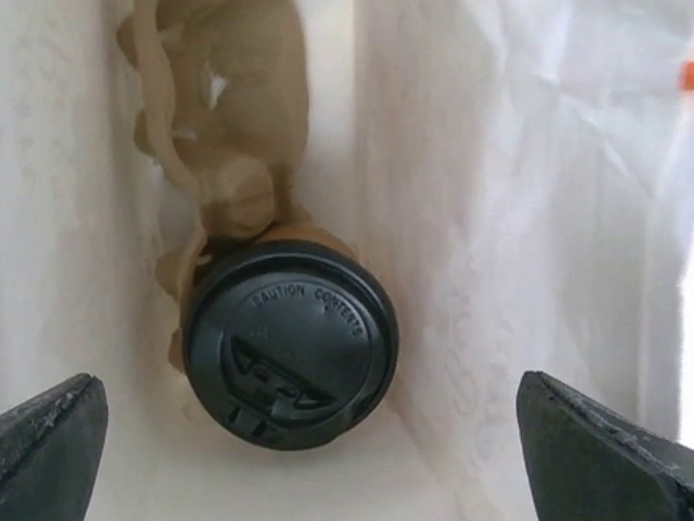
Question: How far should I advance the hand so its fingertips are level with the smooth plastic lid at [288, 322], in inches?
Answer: 3.3 inches

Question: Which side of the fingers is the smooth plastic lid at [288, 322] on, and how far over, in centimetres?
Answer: left 1.2 centimetres

